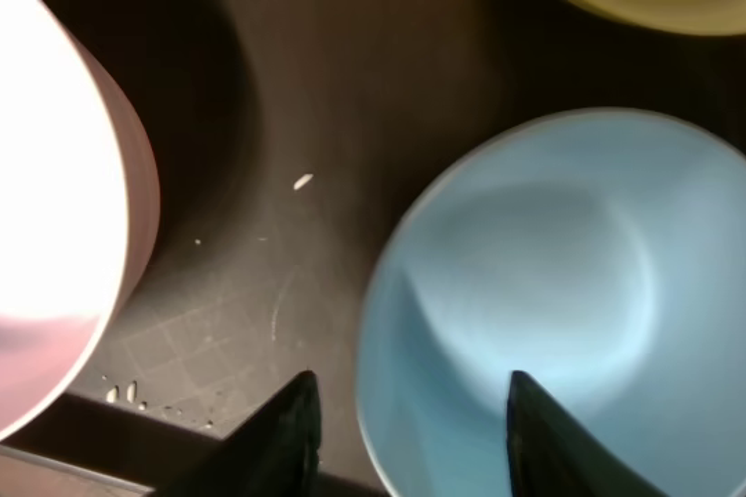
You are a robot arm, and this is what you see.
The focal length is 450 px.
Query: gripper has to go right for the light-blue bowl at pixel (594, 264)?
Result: Yes.
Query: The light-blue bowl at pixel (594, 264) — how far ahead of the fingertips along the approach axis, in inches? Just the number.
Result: 2.5
